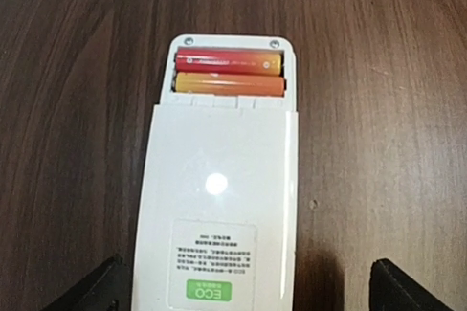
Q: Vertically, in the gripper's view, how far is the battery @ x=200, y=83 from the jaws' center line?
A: That's 4.6 centimeters up, gripper frame.
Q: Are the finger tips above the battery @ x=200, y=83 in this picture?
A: No.
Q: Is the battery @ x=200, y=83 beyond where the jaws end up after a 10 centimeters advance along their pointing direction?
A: no
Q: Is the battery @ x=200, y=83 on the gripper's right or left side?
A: I'd say left.
